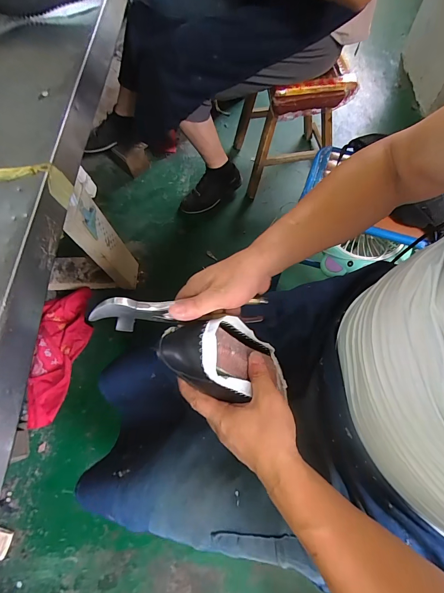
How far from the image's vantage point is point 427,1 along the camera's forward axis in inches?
53.69

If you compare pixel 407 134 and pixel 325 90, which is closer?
pixel 407 134

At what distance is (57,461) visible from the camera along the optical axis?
0.959 metres

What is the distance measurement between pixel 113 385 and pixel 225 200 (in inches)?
33.46

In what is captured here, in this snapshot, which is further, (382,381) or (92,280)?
(92,280)

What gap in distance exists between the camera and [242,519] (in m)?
0.398

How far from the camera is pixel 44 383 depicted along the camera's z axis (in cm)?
101.5

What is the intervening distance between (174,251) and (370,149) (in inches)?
35.64

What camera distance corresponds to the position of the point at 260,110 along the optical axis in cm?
116.4

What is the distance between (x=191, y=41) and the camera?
747 millimetres

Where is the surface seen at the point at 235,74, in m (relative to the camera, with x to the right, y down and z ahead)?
(0.039, -0.584, 0.754)

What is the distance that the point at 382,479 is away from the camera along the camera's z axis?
0.324 m

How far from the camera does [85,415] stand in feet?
3.243

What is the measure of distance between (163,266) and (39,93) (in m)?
0.709

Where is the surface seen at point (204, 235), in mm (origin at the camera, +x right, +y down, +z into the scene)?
(-58, -250, 1212)

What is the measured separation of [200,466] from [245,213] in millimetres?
978

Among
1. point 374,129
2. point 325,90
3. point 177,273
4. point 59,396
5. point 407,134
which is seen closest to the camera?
point 407,134

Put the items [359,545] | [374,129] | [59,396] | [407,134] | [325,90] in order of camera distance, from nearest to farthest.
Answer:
[359,545] < [407,134] < [325,90] < [59,396] < [374,129]

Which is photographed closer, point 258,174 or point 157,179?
point 258,174

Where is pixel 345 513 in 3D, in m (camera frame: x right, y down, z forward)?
(0.115, 0.196, 0.280)

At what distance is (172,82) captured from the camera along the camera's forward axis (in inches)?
31.45

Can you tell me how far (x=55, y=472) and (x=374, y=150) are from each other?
1112mm

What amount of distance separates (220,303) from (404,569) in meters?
0.276
